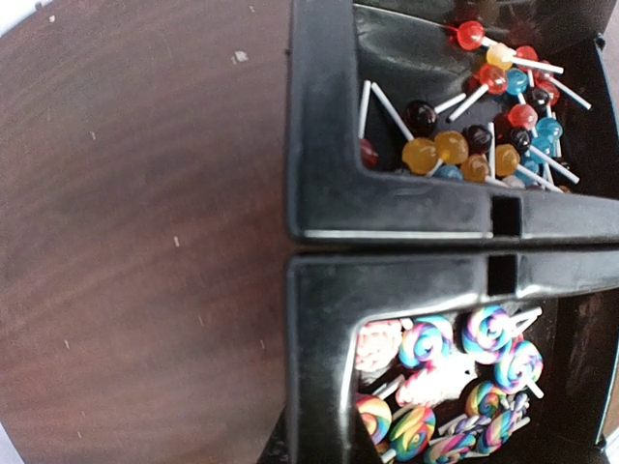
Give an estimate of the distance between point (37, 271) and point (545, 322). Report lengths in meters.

Around 0.34 m

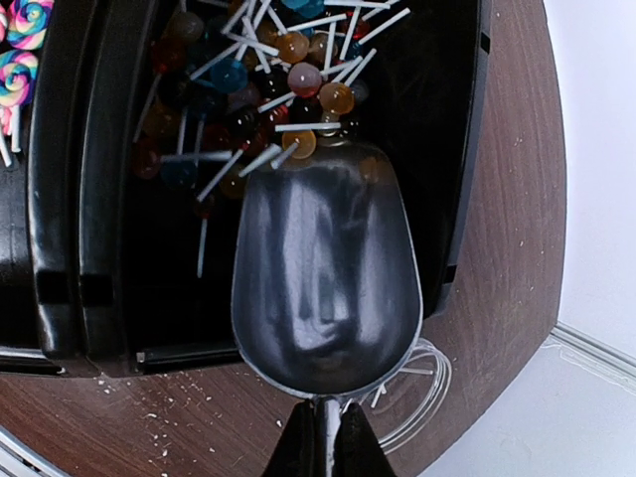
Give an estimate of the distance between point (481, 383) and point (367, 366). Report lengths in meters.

Around 0.47 m

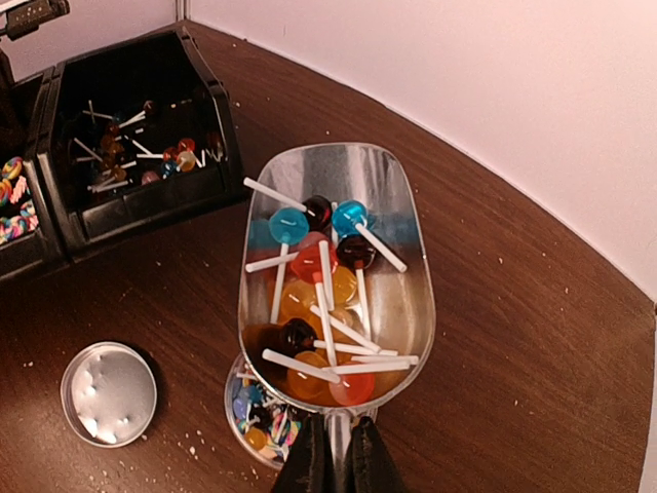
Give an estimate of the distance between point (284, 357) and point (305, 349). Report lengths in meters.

Around 0.01 m

